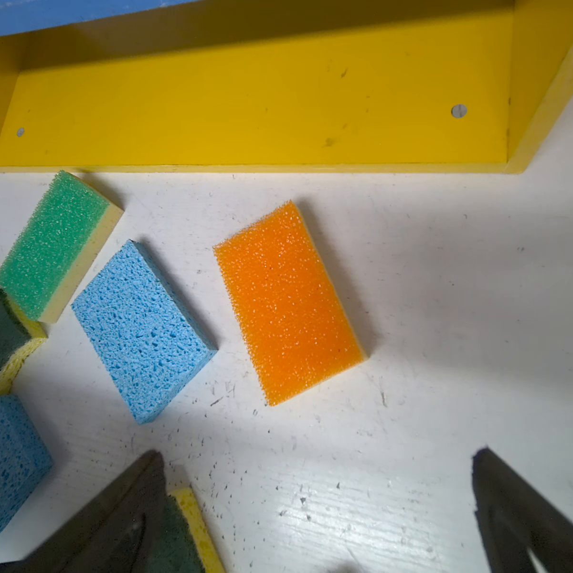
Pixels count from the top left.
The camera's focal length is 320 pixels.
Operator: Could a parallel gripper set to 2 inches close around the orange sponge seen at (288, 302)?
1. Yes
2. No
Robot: 2. No
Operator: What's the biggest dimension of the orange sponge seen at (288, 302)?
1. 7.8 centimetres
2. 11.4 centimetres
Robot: 2. 11.4 centimetres
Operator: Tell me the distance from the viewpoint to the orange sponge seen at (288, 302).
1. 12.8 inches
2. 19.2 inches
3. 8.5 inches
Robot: 3. 8.5 inches
